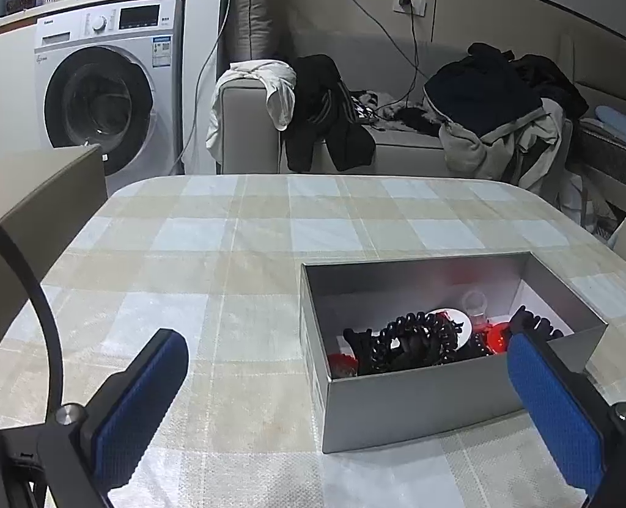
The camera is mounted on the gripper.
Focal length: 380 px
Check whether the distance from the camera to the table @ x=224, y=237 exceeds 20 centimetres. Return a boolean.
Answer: true
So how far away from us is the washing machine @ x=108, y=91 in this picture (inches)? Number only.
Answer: 45.3
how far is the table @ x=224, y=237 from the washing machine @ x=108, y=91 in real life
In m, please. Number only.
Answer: 1.160
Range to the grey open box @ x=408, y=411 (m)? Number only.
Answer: 0.177
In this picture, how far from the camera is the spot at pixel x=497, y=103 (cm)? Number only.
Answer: 116.5
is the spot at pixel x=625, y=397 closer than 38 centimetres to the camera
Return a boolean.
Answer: true
